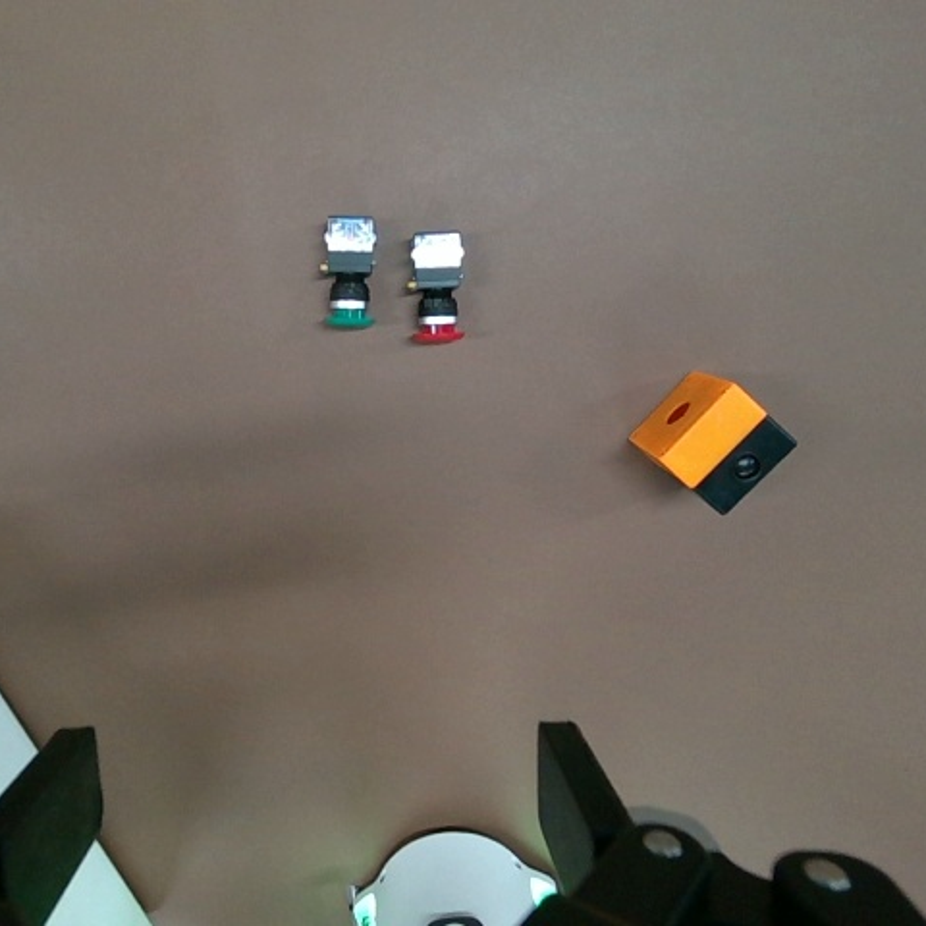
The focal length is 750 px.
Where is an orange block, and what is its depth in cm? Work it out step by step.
Location: (701, 423)
Endpoints: (660, 463), (738, 385)
Size in the image = √((738 − 660)² + (463 − 385)²) = 110 px
Physical size ≈ 7.2 cm
Depth = focal length × physical size / size in the image = 750 × 7.2 / 110 = 49.1 cm
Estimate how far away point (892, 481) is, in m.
0.593
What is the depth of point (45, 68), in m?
0.533
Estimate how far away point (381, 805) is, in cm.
68.3
